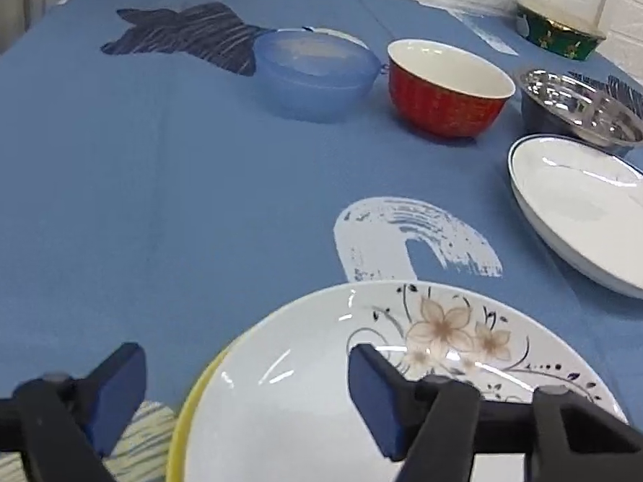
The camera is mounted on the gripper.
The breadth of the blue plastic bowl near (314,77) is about 9cm.
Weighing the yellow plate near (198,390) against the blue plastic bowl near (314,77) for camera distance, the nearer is the yellow plate.
